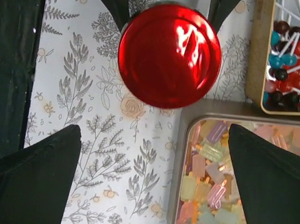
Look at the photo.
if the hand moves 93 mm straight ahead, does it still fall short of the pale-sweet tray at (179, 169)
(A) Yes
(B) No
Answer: (B) No
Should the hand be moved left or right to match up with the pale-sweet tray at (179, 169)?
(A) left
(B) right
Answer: (B) right
